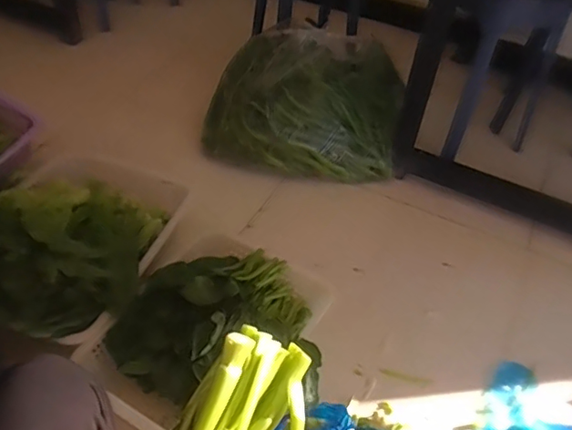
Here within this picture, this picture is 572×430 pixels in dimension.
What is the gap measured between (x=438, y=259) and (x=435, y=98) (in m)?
0.37

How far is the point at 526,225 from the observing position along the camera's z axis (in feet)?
4.15

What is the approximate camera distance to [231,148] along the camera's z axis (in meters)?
1.30

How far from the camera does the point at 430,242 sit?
47.98 inches

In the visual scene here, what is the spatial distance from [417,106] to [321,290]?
52.1cm

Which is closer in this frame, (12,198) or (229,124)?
(12,198)

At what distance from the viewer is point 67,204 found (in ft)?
3.43

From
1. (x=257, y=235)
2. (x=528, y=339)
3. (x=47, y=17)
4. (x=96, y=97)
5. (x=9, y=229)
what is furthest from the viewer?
(x=47, y=17)

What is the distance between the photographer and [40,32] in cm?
167.4

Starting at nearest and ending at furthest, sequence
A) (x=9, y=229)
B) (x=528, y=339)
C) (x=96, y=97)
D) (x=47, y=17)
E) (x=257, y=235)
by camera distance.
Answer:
(x=9, y=229) < (x=528, y=339) < (x=257, y=235) < (x=96, y=97) < (x=47, y=17)

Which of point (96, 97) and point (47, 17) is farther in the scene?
point (47, 17)

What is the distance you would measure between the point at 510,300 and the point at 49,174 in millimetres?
984

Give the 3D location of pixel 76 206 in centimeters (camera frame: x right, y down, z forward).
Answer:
(-40.9, -1.7, 105.5)

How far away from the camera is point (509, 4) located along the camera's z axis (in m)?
1.15

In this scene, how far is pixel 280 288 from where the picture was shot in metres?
1.00

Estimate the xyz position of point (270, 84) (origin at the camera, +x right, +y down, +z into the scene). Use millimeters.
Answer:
(-33, -289, 1195)

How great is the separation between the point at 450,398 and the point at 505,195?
1.958 feet

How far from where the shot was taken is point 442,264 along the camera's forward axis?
1.18 m

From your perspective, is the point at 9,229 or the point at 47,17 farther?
the point at 47,17

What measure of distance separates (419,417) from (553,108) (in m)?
1.10

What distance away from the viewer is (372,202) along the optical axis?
1.28 metres

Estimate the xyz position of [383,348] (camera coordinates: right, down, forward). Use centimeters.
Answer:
(18.3, 24.9, 101.1)

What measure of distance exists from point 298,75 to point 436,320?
0.60 metres
